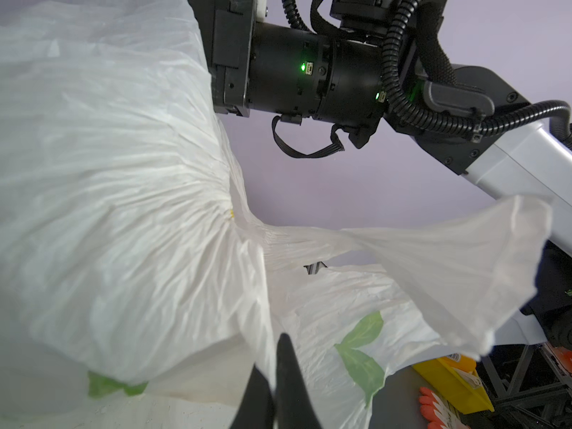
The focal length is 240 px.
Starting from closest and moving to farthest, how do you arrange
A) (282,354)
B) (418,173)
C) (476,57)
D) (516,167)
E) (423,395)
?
(282,354) < (516,167) < (476,57) < (418,173) < (423,395)

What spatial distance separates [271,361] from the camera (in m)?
0.076

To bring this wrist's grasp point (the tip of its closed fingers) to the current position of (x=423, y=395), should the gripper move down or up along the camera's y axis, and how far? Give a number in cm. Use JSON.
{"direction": "down", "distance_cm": 39.3}

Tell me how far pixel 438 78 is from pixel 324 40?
80 mm

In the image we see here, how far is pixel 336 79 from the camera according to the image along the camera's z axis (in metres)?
0.167

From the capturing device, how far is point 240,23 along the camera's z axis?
134 millimetres

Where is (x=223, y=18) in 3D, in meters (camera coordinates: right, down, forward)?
(-0.035, -0.101, 0.130)

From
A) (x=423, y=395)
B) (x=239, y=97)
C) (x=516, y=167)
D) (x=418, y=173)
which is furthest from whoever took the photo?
(x=423, y=395)

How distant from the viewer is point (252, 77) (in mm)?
160

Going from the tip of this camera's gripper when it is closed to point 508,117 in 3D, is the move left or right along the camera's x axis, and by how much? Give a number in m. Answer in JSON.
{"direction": "right", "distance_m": 0.153}

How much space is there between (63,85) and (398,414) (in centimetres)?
73.4

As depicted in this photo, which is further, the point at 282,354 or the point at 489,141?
the point at 489,141

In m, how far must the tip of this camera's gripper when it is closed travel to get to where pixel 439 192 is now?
0.589

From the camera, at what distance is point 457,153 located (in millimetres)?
192

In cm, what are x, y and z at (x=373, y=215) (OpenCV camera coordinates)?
(21.8, 0.2, 61.4)

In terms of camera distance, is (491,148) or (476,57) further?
(476,57)

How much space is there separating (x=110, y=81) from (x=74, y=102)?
0.036 feet

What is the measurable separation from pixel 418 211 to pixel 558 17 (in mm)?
368

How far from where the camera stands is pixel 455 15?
422mm

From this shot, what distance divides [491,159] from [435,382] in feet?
2.490

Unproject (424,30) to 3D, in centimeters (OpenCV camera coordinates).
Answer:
(8.8, -10.9, 15.4)

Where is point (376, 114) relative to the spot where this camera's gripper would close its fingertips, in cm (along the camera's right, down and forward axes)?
(7.1, -12.0, 8.8)

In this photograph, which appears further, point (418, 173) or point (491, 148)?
point (418, 173)

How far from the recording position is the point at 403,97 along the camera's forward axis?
0.523 ft

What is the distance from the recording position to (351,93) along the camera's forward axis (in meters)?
0.172

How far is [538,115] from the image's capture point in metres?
0.164

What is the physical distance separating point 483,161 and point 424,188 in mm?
404
